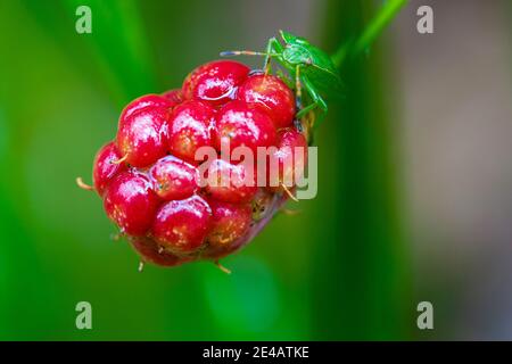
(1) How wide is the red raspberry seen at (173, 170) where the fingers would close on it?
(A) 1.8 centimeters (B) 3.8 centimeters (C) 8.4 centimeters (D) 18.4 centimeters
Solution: (A) 1.8 centimeters
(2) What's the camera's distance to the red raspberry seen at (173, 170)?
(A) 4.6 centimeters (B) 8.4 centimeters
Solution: (B) 8.4 centimeters
